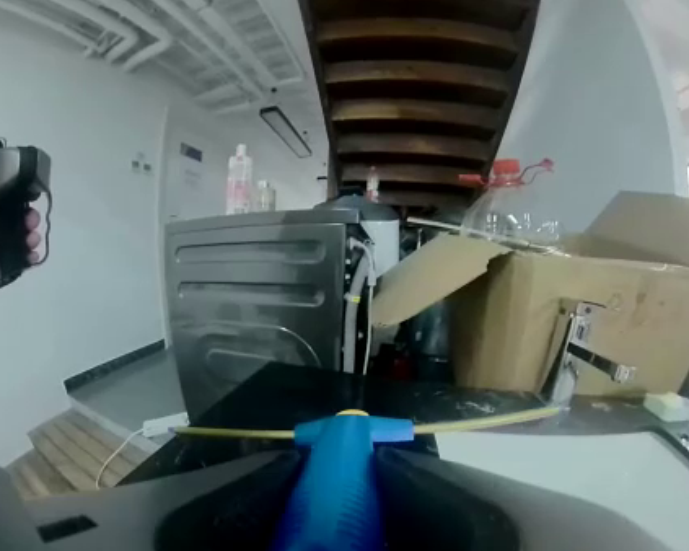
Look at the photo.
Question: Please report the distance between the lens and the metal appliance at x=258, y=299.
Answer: 0.55 m

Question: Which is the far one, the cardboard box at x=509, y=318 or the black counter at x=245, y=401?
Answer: The cardboard box

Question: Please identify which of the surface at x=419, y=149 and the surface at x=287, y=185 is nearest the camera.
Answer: The surface at x=419, y=149

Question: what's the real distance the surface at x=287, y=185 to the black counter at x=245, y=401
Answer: 4.06 m

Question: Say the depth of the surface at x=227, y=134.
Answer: 2.51 m

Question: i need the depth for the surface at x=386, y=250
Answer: 1.28 m

